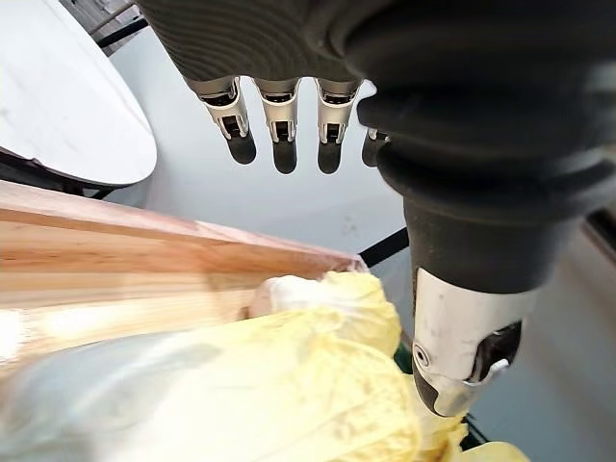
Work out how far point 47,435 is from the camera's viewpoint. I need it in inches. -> 2.7 inches
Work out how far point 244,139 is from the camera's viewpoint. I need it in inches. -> 6.4 inches
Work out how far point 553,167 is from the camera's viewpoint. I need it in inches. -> 1.9 inches
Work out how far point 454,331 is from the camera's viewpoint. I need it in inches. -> 2.8 inches
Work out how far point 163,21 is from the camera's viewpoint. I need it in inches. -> 2.6 inches
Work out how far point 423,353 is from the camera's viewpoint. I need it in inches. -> 3.1 inches
